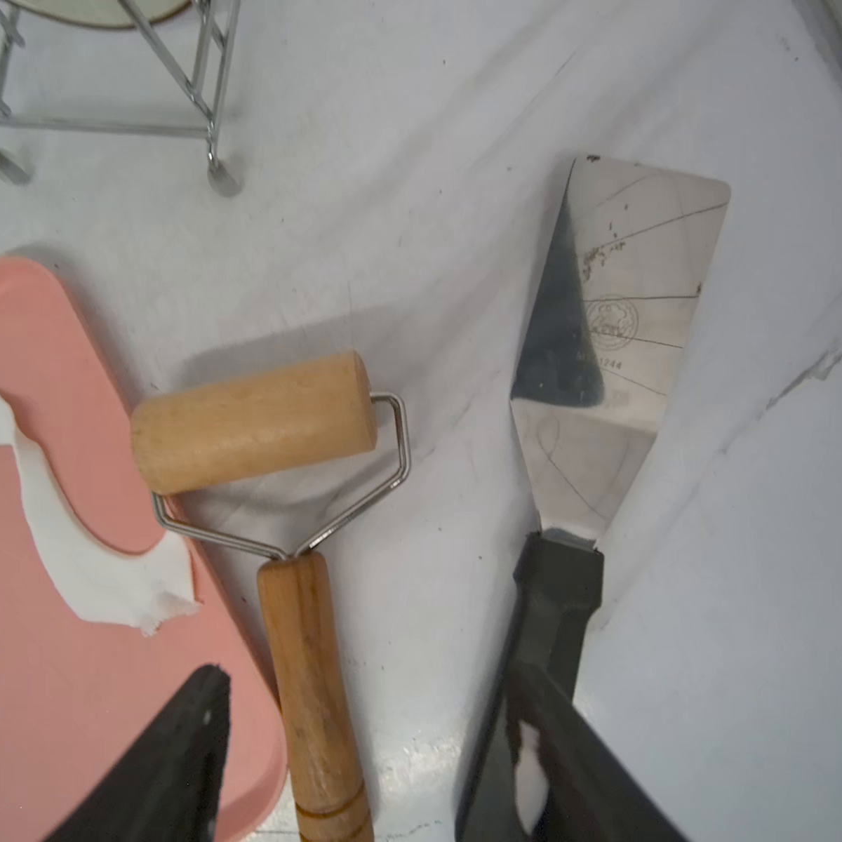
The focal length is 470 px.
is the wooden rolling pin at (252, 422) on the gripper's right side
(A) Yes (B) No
(B)

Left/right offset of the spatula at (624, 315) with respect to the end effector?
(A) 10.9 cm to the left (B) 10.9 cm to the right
(B)

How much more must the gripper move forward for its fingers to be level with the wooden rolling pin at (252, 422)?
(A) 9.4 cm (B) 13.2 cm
(A)

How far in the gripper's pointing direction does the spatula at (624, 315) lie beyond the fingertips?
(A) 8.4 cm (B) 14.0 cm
(B)

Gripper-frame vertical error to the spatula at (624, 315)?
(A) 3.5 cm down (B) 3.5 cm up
(B)

